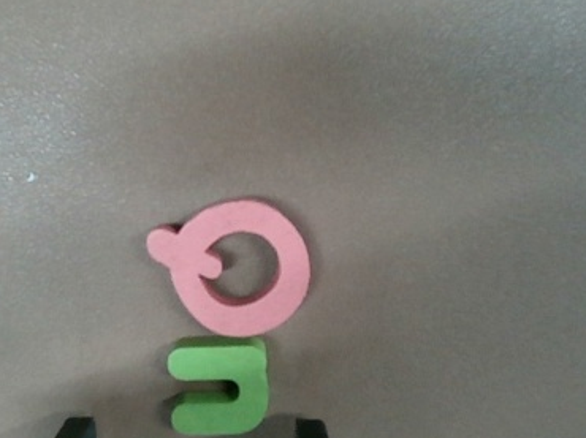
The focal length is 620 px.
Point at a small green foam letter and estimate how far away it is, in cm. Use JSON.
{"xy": [200, 359], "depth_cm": 14.9}
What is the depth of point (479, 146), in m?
0.145
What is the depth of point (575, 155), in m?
0.145
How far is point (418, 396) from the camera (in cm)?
15.7
